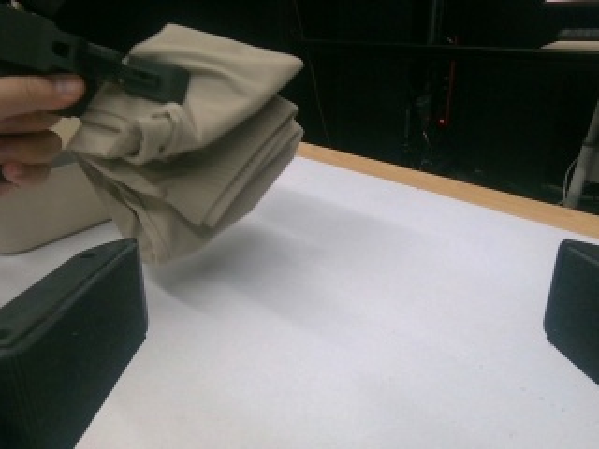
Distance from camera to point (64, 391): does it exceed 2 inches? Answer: Yes.
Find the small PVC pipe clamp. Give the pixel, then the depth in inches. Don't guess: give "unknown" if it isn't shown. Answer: unknown
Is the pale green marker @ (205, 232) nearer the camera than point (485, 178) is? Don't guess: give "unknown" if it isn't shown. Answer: unknown
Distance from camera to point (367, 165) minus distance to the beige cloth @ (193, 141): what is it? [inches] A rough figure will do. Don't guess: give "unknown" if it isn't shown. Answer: 14 inches.
